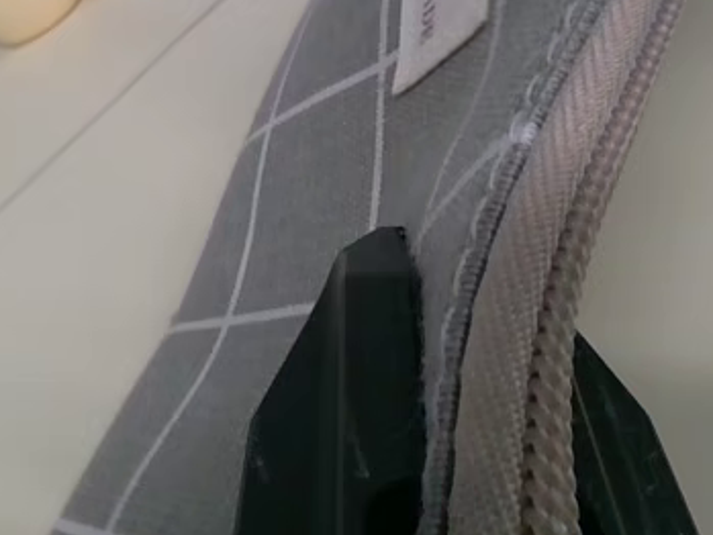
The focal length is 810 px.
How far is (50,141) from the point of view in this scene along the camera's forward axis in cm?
28.2

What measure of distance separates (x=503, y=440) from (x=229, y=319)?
87 millimetres

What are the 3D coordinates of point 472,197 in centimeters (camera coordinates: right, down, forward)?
(1.1, -0.7, 7.6)

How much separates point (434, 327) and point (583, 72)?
0.029 meters

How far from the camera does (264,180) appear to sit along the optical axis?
162 millimetres

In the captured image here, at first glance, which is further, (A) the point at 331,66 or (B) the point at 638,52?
(A) the point at 331,66

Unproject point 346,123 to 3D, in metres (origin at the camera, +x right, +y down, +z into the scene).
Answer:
(-0.002, -0.025, 0.140)

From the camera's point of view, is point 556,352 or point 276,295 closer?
point 556,352

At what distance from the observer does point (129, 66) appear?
29.6cm

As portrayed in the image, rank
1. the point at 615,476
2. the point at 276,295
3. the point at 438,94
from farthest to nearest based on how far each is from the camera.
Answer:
1. the point at 276,295
2. the point at 438,94
3. the point at 615,476

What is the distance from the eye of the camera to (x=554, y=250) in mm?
70

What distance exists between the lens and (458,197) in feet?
0.257

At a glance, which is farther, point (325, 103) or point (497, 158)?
point (325, 103)

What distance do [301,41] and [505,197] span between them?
125mm

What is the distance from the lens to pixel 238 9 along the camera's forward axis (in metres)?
0.284

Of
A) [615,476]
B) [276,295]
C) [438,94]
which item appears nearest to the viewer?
[615,476]

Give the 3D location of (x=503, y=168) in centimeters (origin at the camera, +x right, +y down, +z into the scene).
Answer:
(1.4, -0.9, 7.5)

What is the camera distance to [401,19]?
0.452 ft

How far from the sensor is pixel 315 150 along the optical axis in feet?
0.483

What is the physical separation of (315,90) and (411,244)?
0.275ft

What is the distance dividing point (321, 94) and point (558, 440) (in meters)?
0.104

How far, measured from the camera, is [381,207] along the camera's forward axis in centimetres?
11.9
